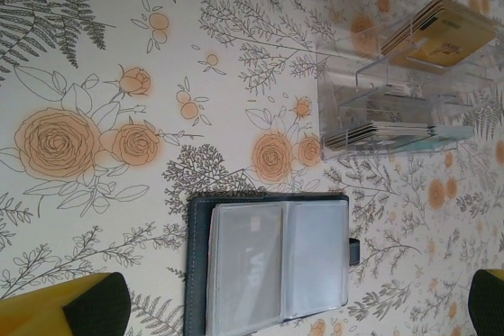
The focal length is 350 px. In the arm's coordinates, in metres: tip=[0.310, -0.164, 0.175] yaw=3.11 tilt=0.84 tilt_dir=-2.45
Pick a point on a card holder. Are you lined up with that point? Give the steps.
Card holder: at (270, 271)
Going straight down, the gripper lands at: (131, 230)
Error right in the picture: about 0.099 m
Error up in the picture: about -0.041 m
Picture right, in the arm's axes = (cos(yaw), sin(yaw)) = (cos(3.11), sin(3.11)) = (-1.000, 0.032)
Picture up, in the arm's axes = (-sin(yaw), cos(yaw)) = (-0.032, -1.000)
Move = error right * picture right + error up * picture up = 0.099 * (-1.000, 0.032) + (-0.041) * (-0.032, -1.000) = (-0.098, 0.044) m
Target = tip + move = (0.310, -0.164) + (-0.098, 0.044) = (0.212, -0.120) m
Distance to move = sqrt((-0.098)^2 + 0.044^2) = 0.107 m
Lined up (within 0.02 m)? 0.107 >= 0.02, so no
